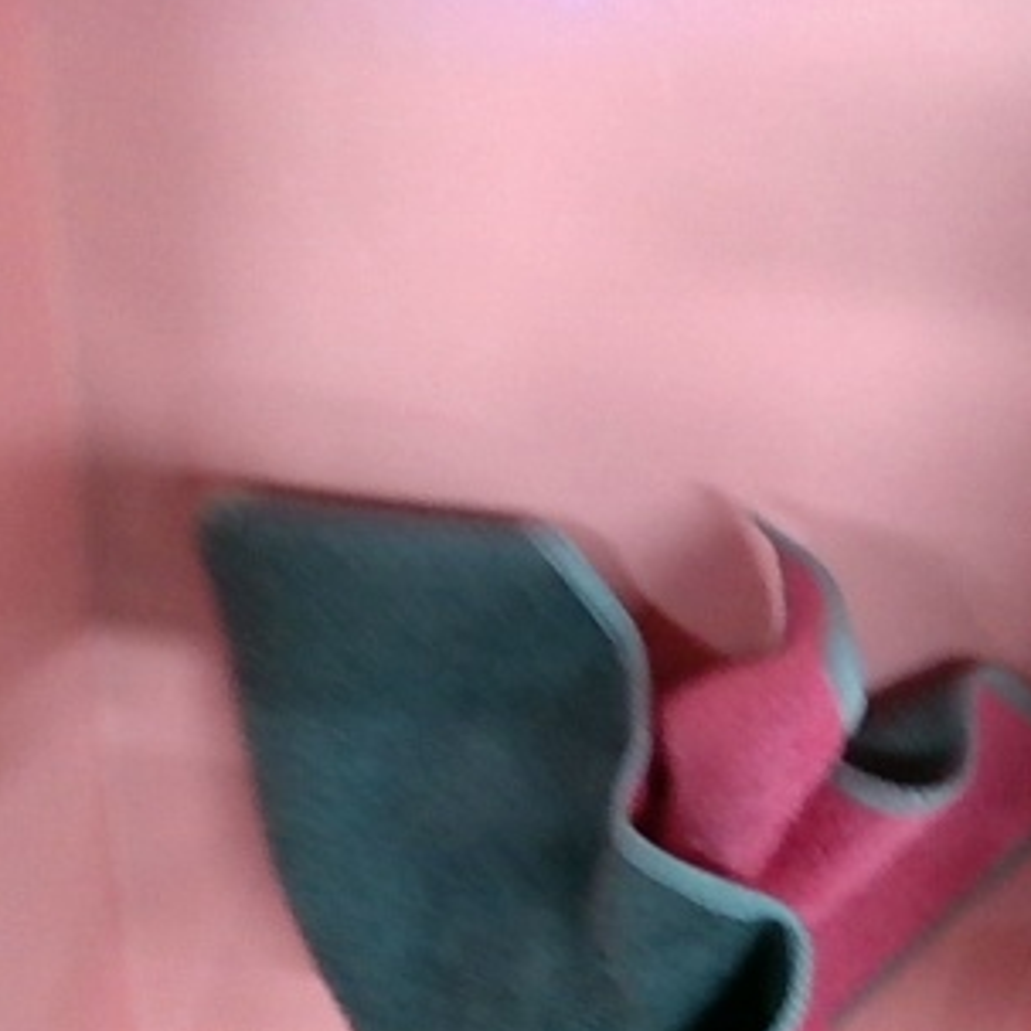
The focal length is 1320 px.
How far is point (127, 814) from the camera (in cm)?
28.9
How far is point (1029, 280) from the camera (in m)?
0.235
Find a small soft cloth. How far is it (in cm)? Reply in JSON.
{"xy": [593, 927], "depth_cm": 24.9}
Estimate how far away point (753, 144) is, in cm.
22.1
